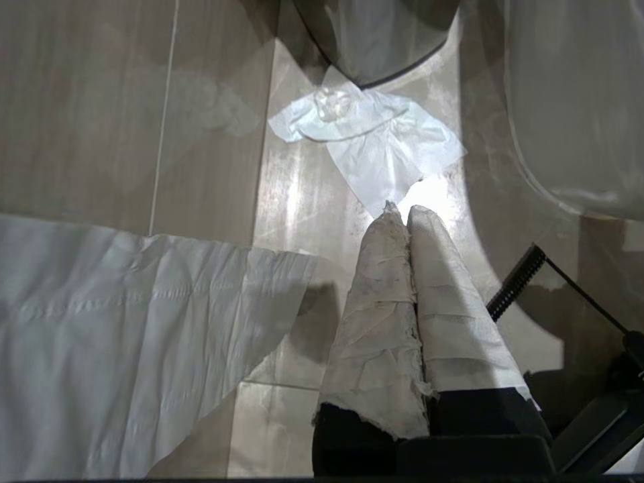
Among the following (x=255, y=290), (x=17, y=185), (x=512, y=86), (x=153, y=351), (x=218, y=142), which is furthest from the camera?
(x=512, y=86)

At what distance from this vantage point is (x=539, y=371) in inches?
22.80

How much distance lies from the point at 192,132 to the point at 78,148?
15.2 centimetres

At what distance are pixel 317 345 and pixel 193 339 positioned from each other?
1.382 ft

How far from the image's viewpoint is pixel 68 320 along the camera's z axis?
0.121m

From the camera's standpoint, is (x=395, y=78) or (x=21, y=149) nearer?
(x=21, y=149)

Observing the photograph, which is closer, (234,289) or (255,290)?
(234,289)

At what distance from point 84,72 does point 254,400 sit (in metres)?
0.485

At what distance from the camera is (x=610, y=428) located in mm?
354

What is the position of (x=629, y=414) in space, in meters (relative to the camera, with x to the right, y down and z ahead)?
(0.265, 0.149, 0.348)

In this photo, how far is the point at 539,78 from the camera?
0.482 m

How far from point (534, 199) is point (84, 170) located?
21.15 inches

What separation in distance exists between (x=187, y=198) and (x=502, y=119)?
436 mm

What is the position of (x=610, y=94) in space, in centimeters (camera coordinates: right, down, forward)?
(24.5, -12.5, 34.9)

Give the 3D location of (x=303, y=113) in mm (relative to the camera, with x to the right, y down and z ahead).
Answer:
(-24, -179, 616)

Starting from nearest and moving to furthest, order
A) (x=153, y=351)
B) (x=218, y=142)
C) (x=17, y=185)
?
(x=153, y=351)
(x=17, y=185)
(x=218, y=142)

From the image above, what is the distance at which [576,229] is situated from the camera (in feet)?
1.891

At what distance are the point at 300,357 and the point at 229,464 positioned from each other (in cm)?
18.1

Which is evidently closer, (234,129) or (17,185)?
(17,185)

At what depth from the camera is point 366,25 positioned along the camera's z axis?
18.40 inches

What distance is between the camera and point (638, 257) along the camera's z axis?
566 millimetres

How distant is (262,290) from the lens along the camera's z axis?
0.316 metres

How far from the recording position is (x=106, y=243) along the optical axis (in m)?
0.128
